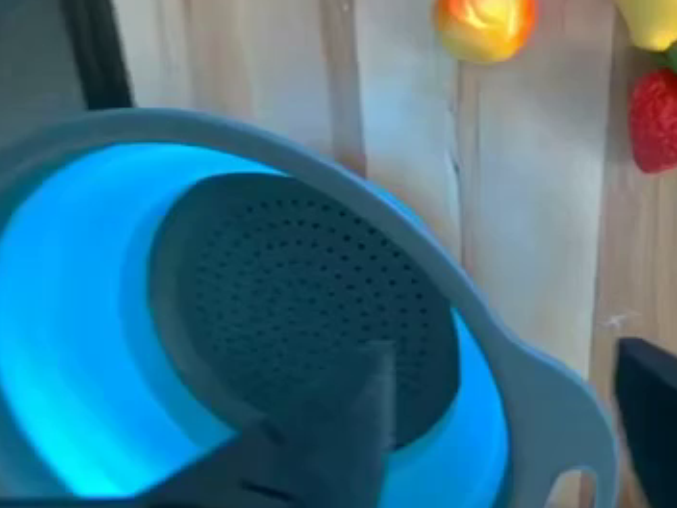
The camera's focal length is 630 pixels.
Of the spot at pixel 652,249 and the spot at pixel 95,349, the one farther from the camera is the spot at pixel 95,349.
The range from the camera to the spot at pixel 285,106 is 24.3 cm.
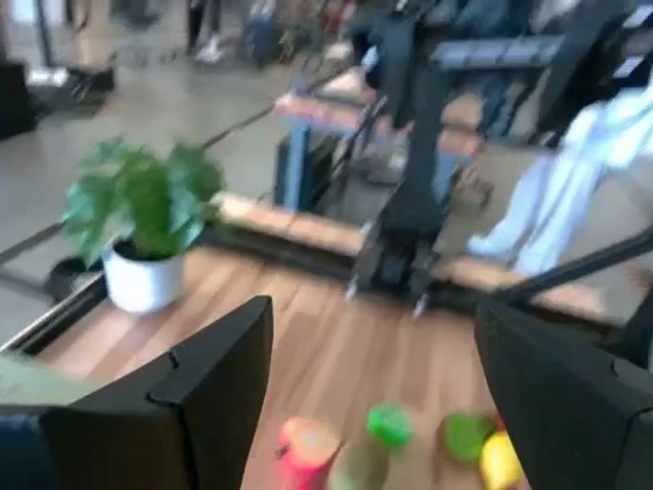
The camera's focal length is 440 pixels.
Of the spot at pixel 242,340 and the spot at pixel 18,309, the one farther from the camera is the spot at pixel 18,309.
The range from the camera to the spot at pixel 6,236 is 239.4 cm.
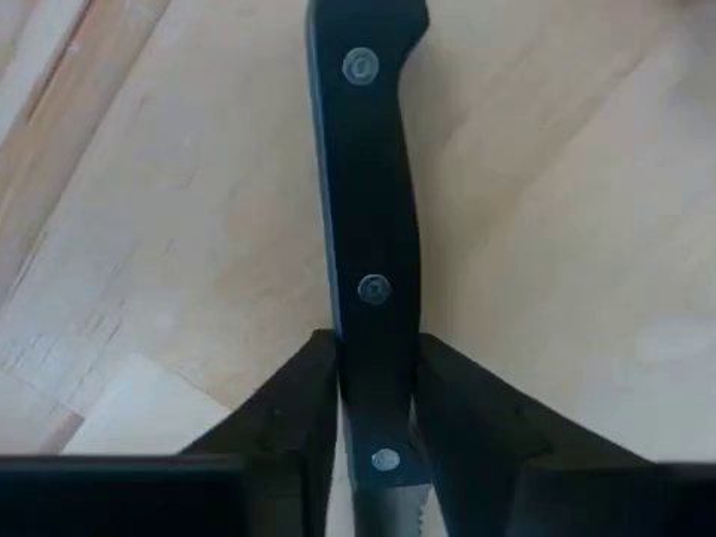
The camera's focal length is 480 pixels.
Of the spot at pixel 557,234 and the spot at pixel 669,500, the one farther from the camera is the spot at pixel 557,234.
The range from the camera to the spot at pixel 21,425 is 10.3 cm.
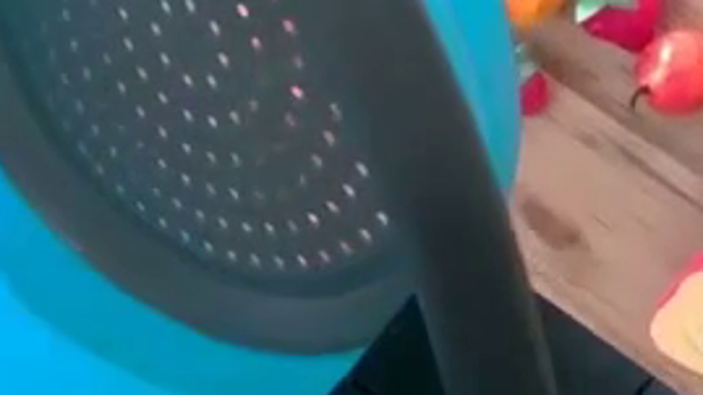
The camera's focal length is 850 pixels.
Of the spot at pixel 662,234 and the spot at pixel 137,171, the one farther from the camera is the spot at pixel 662,234.
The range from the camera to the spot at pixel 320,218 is 16.1 cm.
